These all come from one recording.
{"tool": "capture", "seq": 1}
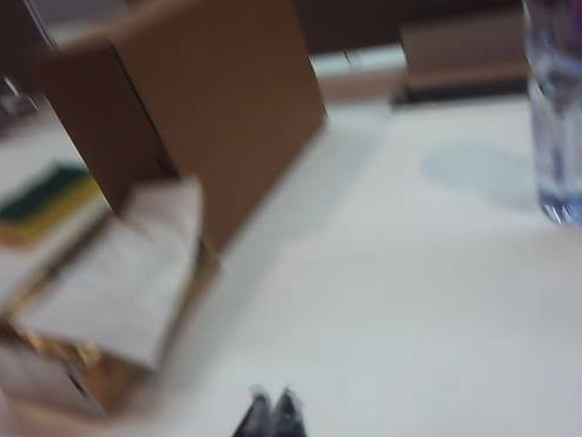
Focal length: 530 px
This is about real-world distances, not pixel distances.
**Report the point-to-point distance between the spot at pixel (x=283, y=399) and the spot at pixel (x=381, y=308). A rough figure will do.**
8 centimeters

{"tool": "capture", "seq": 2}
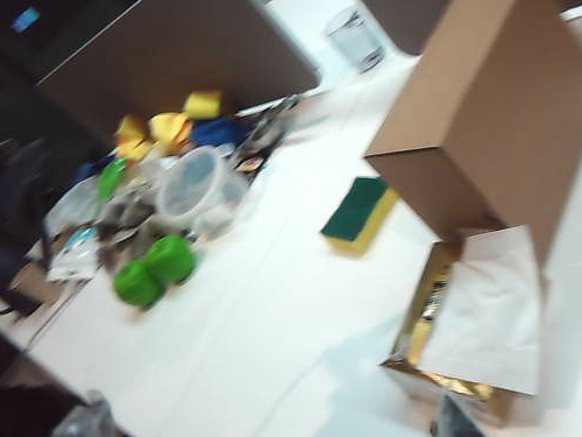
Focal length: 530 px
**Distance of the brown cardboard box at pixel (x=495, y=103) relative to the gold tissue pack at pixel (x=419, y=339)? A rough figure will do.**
21 centimeters

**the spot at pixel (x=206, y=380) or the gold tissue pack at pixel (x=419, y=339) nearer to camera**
the gold tissue pack at pixel (x=419, y=339)

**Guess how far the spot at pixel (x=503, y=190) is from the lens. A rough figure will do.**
43 centimeters

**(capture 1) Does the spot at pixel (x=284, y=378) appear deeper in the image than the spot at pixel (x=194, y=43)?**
no

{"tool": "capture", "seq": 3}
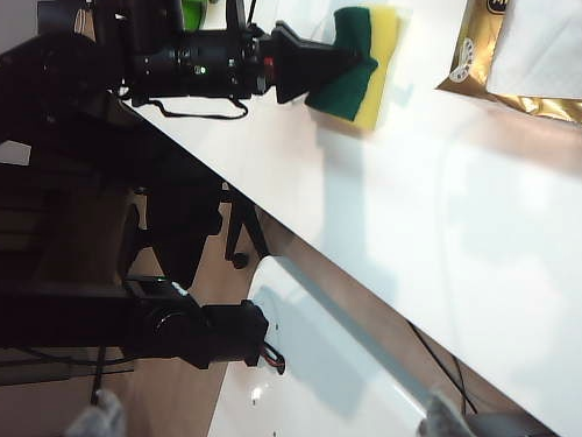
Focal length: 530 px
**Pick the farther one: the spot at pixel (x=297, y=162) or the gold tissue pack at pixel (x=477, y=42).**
the spot at pixel (x=297, y=162)

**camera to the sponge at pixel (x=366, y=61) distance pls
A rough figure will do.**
45 centimeters

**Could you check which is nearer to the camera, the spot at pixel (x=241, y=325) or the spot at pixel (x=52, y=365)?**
the spot at pixel (x=241, y=325)

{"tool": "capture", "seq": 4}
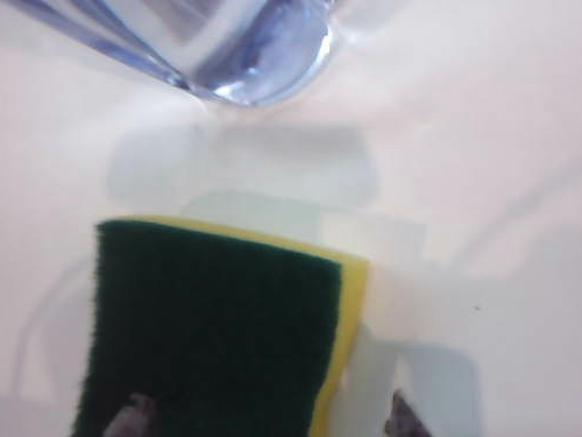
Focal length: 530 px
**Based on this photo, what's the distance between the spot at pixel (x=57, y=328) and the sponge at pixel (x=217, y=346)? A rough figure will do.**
8 centimeters

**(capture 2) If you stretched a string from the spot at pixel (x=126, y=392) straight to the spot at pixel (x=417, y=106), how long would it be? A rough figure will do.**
65 centimeters

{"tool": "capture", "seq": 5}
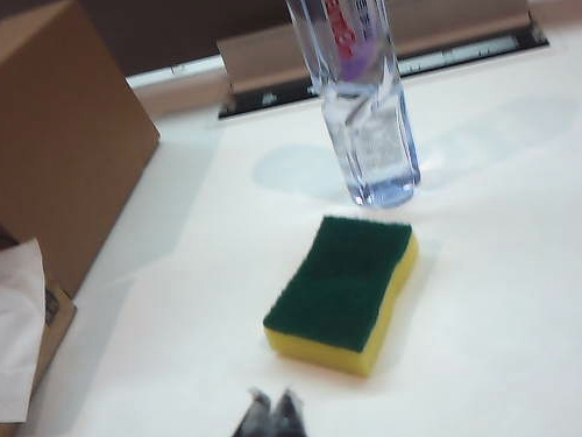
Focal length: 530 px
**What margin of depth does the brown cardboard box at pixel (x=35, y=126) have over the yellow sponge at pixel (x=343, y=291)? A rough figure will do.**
10 centimeters

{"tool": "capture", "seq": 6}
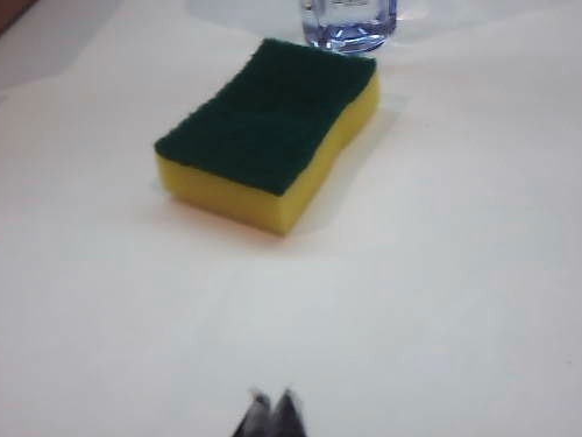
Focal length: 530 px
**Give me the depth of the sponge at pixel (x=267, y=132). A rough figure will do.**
25 centimeters

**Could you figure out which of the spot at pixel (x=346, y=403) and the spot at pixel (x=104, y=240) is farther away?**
the spot at pixel (x=104, y=240)

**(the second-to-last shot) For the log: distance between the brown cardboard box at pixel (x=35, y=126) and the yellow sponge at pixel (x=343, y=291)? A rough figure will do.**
29 centimeters

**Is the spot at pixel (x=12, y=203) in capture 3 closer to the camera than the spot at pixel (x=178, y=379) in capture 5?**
no

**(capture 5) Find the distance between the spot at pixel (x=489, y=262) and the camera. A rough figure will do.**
35 centimeters

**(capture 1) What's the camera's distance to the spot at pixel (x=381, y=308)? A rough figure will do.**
34 centimeters

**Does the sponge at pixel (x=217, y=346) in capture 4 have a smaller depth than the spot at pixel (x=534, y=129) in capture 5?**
yes

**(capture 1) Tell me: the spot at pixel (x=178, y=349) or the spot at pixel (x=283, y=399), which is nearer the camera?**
the spot at pixel (x=283, y=399)

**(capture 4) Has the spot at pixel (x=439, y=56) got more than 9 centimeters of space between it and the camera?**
yes

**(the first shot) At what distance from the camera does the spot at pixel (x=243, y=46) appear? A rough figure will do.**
46 centimeters

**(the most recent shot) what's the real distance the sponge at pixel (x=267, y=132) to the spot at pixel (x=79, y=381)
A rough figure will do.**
13 centimeters

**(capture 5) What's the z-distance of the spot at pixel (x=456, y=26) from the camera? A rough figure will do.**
61 centimeters

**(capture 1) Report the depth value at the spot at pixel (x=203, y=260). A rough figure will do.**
40 centimeters

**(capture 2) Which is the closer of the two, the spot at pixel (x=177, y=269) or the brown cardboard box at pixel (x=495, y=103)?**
the brown cardboard box at pixel (x=495, y=103)

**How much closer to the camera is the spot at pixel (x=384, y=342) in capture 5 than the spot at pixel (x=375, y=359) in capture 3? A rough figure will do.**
11 centimeters

